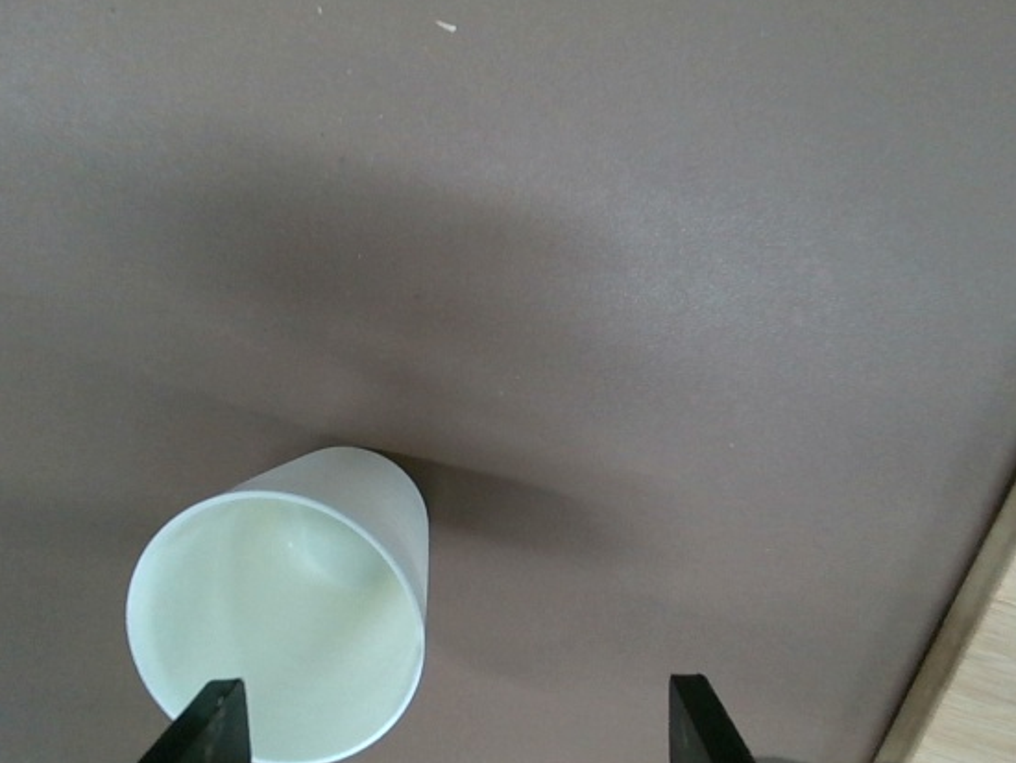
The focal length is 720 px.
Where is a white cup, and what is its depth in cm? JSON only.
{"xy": [285, 584], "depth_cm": 24.3}
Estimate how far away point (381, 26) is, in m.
0.219
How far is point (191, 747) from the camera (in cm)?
12.2
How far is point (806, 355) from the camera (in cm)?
23.7
